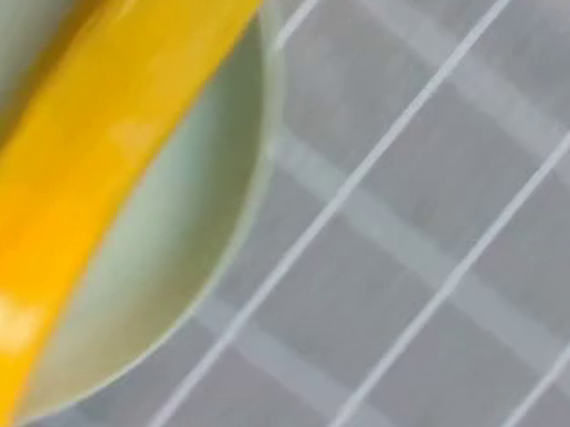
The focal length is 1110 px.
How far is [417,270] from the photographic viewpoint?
0.305 m

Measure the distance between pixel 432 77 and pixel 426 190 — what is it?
31mm

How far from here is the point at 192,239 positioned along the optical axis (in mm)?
287

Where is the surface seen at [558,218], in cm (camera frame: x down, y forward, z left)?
(0.1, 31.2, -7.7)

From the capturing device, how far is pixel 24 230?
25.5 centimetres

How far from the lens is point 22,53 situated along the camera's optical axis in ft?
0.931

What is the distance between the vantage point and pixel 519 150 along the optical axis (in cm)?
30.9

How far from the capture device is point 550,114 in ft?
1.015

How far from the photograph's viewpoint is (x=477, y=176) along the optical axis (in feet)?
1.009

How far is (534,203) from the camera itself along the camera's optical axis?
1.019 ft

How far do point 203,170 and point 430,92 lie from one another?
66 mm

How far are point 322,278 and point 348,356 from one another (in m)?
0.023

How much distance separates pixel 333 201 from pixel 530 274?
62mm

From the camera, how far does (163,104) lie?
0.258 metres

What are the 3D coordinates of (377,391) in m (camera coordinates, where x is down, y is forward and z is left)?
(0.049, 0.305, -0.026)

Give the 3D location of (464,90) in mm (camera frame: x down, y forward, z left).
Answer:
(-34, 305, -49)

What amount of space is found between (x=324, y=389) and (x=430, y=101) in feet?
0.277

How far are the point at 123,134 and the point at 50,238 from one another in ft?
0.096
